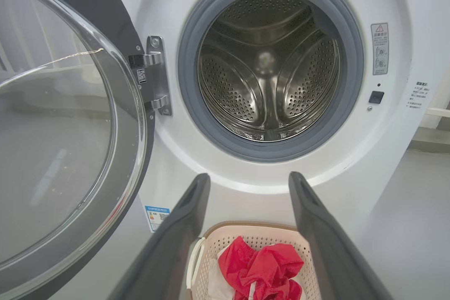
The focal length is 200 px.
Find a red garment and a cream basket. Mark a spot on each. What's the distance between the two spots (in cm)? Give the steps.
Red garment: at (268, 266), depth ≈ 44.3 cm
Cream basket: at (262, 234), depth ≈ 56.3 cm
Offset in the image plane ≈ 2.5 cm
Depth offset = 56.3 − 44.3 = 12.0 cm
Distance = √(offset in the image plane² + depth offset²) = √(2.5² + 12.0²) = 12.3 cm
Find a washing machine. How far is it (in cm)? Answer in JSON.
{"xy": [151, 92], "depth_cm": 39.1}
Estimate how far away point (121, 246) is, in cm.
59.4
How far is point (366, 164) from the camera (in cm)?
45.4
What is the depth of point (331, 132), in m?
0.452
